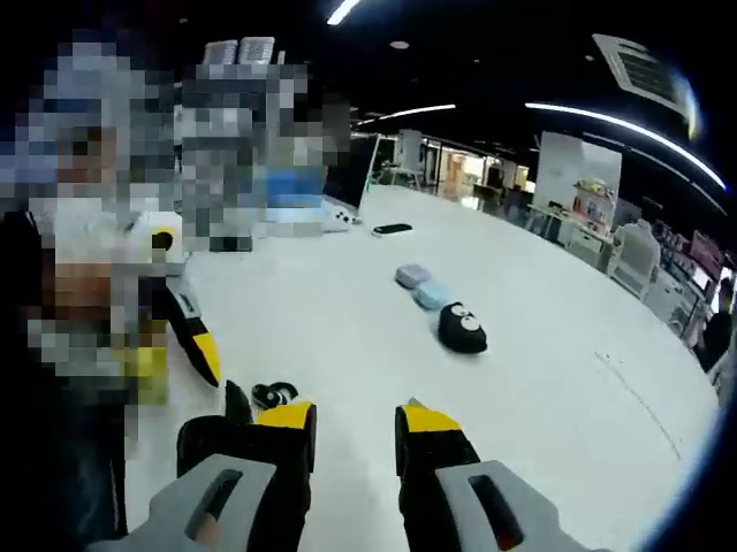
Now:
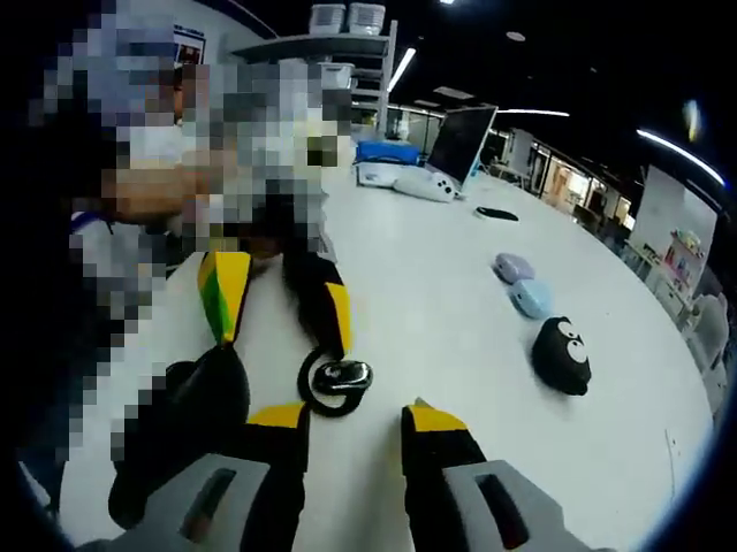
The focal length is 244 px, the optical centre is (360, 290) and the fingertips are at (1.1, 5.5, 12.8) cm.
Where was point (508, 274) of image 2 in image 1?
[407, 282]
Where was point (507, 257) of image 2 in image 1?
[405, 269]
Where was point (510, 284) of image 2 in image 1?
[411, 289]
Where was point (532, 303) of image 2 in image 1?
[430, 298]
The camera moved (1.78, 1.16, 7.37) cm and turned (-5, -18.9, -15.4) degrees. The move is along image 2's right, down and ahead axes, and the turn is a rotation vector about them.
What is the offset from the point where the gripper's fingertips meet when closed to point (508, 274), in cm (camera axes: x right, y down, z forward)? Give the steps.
In image 1: (407, 282)
Lens distortion: too large to triangulate
Depth by eye: about 24.0 cm
Right of the camera: about 16.9 cm
Down from the camera: about -1.9 cm
From the fingertips = (right, down, depth) - fingertips = (16.9, -1.9, 24.0) - (1.1, 5.5, 12.8) = (15.8, -7.4, 11.2) cm
Between the fingers? no
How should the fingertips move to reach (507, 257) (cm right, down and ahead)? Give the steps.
In image 1: (405, 269)
Lens distortion: too large to triangulate
Depth by eye: about 25.3 cm
Right of the camera: about 17.7 cm
Down from the camera: about -4.1 cm
From the fingertips = (right, down, depth) - fingertips = (17.7, -4.1, 25.3) - (1.1, 5.5, 12.8) = (16.6, -9.6, 12.5) cm
Between the fingers? no
